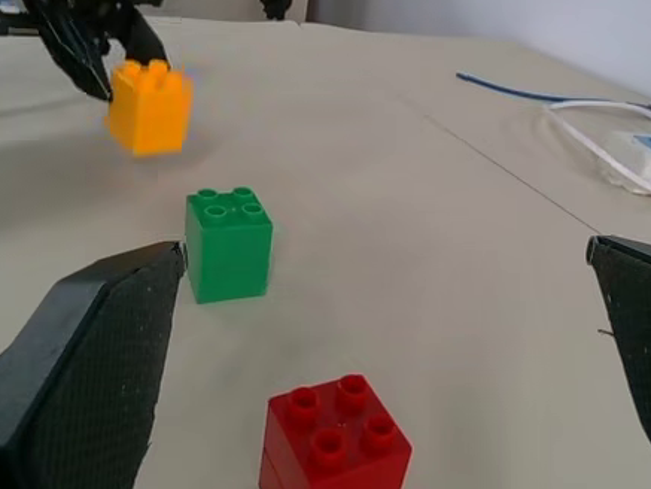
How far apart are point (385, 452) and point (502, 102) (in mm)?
530

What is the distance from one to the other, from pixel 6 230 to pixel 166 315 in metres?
0.237

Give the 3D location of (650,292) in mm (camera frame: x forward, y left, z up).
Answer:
(81, -46, -7)

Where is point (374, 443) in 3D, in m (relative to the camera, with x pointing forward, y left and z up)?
(0.164, -0.014, -0.055)

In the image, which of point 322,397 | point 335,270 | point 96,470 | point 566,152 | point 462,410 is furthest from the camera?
point 566,152

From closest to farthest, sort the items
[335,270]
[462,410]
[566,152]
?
[462,410] → [335,270] → [566,152]

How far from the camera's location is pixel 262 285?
276 mm

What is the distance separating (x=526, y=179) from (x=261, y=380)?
0.963 feet

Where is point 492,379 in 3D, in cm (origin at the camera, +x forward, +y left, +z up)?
(24.5, -7.0, -5.6)

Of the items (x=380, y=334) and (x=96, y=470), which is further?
(x=380, y=334)

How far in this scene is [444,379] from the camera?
0.243 m

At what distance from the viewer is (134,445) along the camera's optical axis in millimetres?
83

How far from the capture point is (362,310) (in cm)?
27.8

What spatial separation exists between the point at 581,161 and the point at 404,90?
0.199m

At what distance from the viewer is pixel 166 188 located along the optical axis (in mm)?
347

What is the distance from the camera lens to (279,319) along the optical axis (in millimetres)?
266

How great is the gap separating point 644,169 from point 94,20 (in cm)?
40.6

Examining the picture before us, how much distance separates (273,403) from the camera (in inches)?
6.95

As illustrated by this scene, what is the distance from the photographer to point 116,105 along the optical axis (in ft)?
1.087

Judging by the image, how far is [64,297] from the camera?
0.075 metres

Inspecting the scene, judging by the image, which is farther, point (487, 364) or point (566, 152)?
point (566, 152)

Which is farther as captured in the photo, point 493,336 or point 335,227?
point 335,227
